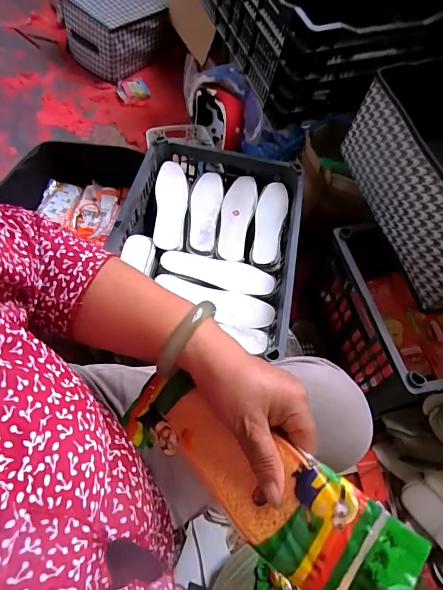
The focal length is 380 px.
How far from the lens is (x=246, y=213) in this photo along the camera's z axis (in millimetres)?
839

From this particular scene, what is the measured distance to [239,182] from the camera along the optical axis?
0.870 meters

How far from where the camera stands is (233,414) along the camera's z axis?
0.275m

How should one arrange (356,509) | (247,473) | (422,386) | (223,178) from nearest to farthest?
1. (356,509)
2. (247,473)
3. (422,386)
4. (223,178)

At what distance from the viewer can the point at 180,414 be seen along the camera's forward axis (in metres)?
0.328

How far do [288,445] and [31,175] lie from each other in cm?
97.9

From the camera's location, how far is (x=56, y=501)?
8.02 inches

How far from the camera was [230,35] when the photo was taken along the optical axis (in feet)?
3.066

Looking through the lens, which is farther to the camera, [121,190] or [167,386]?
[121,190]

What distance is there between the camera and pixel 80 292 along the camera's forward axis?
317 millimetres

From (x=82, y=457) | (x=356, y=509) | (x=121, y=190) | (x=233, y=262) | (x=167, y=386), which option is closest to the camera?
(x=82, y=457)

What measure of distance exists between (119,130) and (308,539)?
141.5cm

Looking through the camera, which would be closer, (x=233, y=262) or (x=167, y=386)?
(x=167, y=386)

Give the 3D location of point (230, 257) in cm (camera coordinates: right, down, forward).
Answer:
(1.6, -7.8, 79.0)

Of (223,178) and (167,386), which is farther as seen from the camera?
(223,178)

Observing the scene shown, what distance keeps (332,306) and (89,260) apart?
0.656 m

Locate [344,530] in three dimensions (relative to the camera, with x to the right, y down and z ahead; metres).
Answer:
(0.079, 0.153, 0.253)

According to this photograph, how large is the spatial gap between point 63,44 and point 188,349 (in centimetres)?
176.9

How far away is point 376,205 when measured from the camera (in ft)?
2.509

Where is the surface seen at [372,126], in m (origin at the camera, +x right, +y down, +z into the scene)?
(0.281, -0.317, 0.737)

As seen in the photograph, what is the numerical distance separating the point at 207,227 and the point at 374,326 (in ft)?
1.250

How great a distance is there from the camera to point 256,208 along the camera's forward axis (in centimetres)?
84.5

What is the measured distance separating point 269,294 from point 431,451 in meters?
0.441
